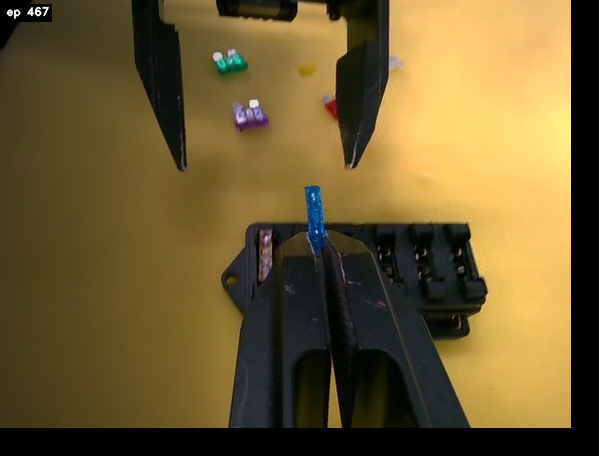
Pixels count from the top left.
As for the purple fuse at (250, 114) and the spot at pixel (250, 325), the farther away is the purple fuse at (250, 114).
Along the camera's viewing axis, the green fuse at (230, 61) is 21.5 cm out.
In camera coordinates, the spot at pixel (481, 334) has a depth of 15.2 cm.
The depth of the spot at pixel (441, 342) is 15.0 cm.
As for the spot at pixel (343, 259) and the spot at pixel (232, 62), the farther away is the spot at pixel (232, 62).
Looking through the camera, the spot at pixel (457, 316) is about 14.0 cm away.
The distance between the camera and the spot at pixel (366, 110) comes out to 14.6 cm.
